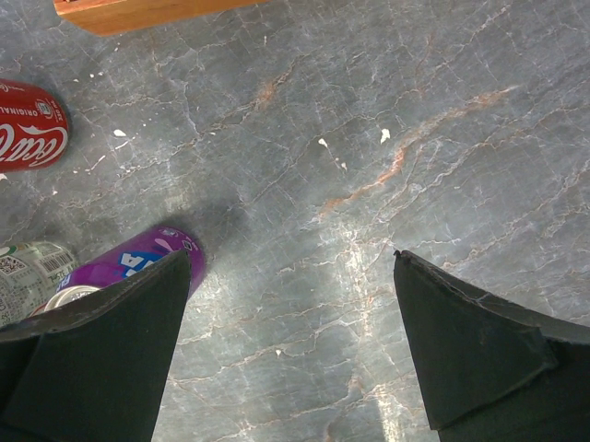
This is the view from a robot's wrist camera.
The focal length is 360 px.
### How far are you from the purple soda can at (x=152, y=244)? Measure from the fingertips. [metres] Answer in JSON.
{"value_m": 0.136}

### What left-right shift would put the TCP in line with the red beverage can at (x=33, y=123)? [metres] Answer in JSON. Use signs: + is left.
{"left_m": 0.175}

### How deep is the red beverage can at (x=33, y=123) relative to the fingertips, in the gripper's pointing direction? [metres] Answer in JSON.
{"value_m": 0.124}

